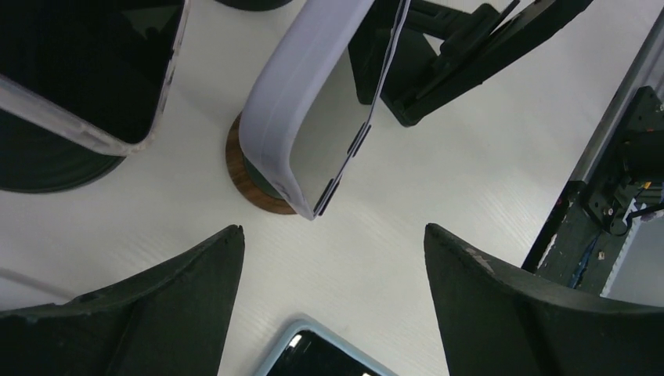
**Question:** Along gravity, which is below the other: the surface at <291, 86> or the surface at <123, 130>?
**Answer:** the surface at <123, 130>

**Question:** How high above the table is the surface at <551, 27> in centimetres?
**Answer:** 14.8 cm

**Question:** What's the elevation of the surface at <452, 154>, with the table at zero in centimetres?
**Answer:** 0.0 cm

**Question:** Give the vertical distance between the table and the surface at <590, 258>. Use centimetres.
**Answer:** 0.0 cm

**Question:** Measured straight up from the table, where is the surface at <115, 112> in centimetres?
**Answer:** 14.7 cm

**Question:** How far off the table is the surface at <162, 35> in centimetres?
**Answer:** 13.3 cm

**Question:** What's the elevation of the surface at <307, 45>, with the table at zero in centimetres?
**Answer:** 19.8 cm

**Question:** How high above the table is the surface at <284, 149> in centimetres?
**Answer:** 19.4 cm

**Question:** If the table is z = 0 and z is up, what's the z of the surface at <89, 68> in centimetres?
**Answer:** 15.7 cm

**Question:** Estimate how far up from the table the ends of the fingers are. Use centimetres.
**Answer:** 12.2 cm

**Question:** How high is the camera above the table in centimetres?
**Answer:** 26.0 cm

